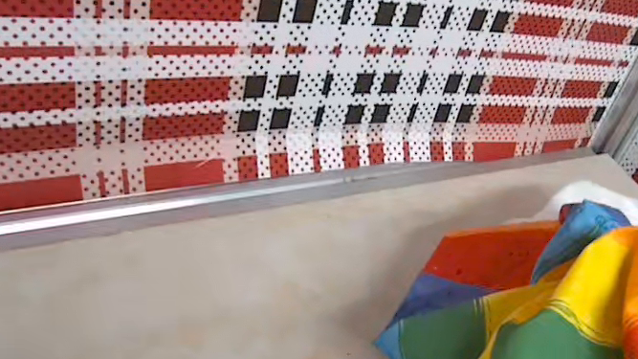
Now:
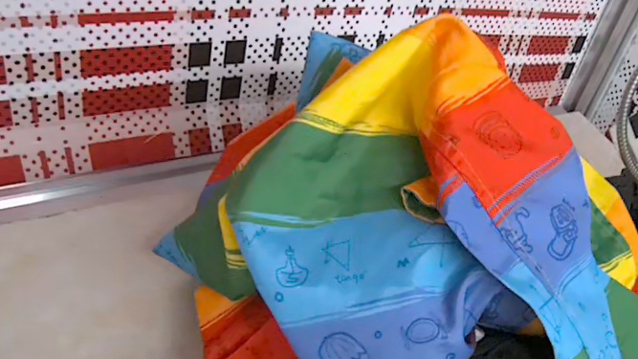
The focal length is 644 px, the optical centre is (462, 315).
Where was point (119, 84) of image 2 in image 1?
[178, 112]
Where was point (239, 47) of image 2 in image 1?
[292, 81]
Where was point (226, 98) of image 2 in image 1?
[274, 128]
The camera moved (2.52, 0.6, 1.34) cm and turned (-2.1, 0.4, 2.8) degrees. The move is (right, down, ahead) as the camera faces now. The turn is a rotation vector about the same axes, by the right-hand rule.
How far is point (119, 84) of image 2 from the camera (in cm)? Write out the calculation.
Match in image 1: (178, 112)
Lens distortion: small, but non-square pixels can throw off triangulation
Estimated depth ≈ 50.0 cm
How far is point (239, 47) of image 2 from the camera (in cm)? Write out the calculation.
Match in image 1: (292, 81)
Lens distortion: small, but non-square pixels can throw off triangulation
Estimated depth ≈ 54.6 cm
